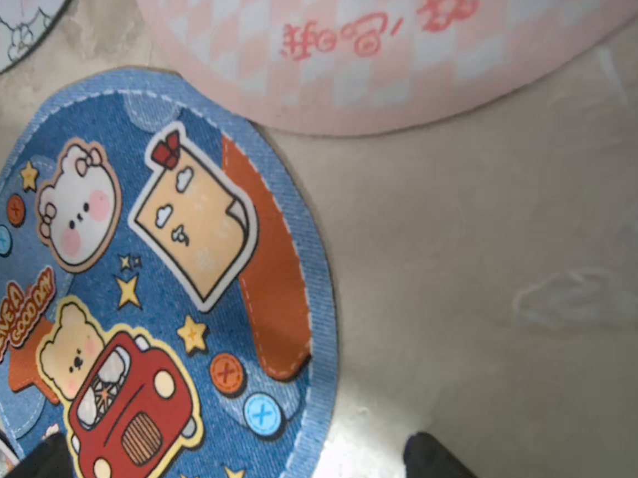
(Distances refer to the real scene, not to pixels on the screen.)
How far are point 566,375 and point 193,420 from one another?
0.112 m

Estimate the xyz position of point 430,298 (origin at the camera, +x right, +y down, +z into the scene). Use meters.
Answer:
(0.029, 0.016, 0.113)

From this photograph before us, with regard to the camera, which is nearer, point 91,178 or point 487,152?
point 487,152

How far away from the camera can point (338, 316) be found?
0.119 metres

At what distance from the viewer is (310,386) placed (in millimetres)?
120

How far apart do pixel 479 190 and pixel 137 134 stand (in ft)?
0.383

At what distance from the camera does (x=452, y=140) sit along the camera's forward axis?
4.34 inches

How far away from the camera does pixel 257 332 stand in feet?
0.408

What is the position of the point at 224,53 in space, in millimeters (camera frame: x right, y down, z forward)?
(-32, -58, 124)

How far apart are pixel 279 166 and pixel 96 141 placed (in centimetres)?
8.2

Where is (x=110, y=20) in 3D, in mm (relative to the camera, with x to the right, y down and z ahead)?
(-84, -82, 138)

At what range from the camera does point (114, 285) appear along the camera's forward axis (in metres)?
0.139

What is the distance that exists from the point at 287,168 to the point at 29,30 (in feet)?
0.455

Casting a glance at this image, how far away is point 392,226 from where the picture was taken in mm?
115

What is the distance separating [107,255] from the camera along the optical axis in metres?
0.139

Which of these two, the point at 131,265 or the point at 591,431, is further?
the point at 131,265

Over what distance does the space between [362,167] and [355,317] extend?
1.64 inches

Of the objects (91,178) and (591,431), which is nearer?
(591,431)

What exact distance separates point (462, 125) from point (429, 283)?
40 millimetres

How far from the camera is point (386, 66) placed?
11.2cm

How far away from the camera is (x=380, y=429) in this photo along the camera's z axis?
0.117 meters
